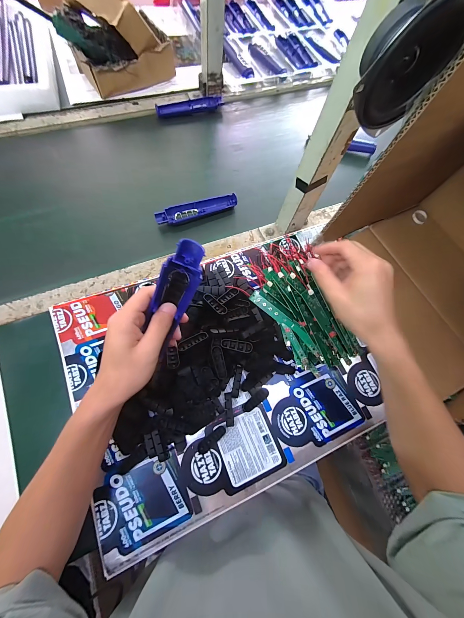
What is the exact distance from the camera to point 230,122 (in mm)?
638

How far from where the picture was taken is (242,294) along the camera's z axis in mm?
424

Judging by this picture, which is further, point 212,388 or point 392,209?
point 392,209

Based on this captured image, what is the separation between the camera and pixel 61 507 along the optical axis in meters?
0.264

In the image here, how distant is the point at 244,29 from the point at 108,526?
3.985ft

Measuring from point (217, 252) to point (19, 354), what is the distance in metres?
0.370

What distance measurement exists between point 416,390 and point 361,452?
48.3 cm

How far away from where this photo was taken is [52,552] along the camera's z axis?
0.261 metres

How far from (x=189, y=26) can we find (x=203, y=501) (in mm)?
1189

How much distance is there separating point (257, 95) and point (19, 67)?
0.585m

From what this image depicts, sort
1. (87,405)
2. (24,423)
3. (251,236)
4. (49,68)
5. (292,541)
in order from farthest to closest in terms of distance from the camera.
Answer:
(49,68), (251,236), (24,423), (292,541), (87,405)

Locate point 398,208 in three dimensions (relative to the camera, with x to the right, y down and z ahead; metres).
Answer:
(0.362, -0.219, 0.524)

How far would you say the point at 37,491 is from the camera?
249mm

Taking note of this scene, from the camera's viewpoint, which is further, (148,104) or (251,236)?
(148,104)

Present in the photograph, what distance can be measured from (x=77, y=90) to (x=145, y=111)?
0.635 feet

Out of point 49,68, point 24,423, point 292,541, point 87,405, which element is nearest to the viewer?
point 87,405

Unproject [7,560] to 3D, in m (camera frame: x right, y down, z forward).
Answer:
(-0.222, 0.249, 0.238)

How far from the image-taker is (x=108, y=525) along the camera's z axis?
312 mm

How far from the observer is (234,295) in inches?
16.32

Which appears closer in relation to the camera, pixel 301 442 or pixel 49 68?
pixel 301 442

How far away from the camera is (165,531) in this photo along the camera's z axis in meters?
0.315

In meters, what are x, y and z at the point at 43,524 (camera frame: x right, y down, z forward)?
(-0.199, 0.228, 0.255)

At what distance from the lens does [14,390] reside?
369mm
